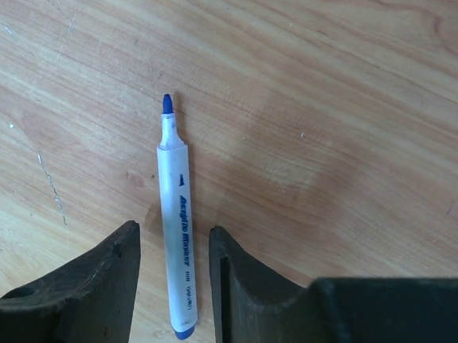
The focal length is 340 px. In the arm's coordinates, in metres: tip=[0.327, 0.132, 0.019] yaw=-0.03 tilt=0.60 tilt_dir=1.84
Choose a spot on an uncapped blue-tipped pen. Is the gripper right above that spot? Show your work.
Uncapped blue-tipped pen: pixel (178, 239)
Going straight down, the gripper lands at: (173, 230)
Gap right in the picture ~ 0.003 m
Gap up in the picture ~ -0.003 m
Picture right, in the arm's axes = (cos(yaw), sin(yaw)) = (cos(-0.03), sin(-0.03)) = (1.000, -0.030)
Picture up, in the arm's axes = (-sin(yaw), cos(yaw)) = (0.030, 1.000)
Move = gap right * picture right + gap up * picture up = 0.003 * (1.000, -0.030) + (-0.003) * (0.030, 1.000) = (0.003, -0.003) m
Goal = tip + move = (0.327, 0.132) + (0.003, -0.003) = (0.330, 0.129) m
Distance to move = sqrt(0.003**2 + (-0.003)**2) = 0.004 m
Lined up (within 0.02 m)? 0.004 < 0.02, so yes
